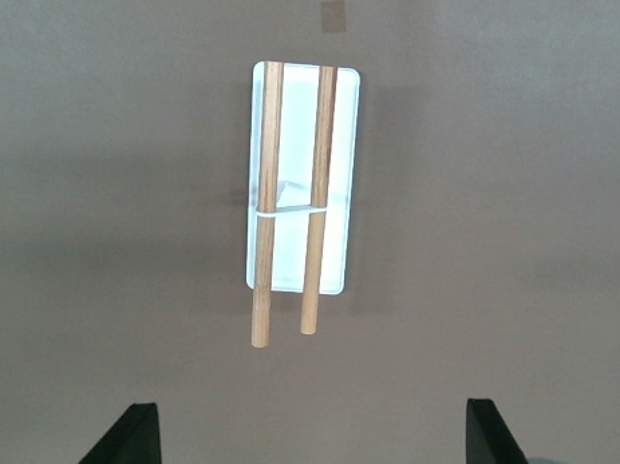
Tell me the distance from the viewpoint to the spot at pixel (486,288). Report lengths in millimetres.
568mm
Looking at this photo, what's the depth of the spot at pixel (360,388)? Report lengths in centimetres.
61.2cm
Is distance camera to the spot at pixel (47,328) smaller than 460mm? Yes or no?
no
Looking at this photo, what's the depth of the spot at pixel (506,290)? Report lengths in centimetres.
56.8cm
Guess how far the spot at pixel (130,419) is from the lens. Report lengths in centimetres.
14.5cm
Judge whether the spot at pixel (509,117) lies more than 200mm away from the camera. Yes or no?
yes
